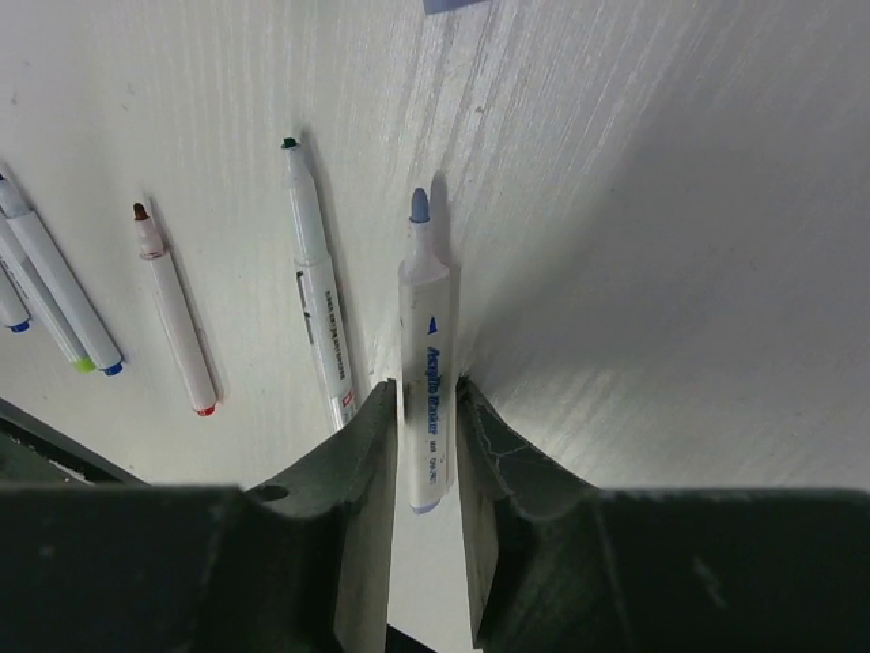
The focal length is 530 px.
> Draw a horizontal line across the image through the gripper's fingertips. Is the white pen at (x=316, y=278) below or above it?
above
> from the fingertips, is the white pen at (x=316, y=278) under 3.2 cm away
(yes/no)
no
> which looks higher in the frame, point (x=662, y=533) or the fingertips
the fingertips
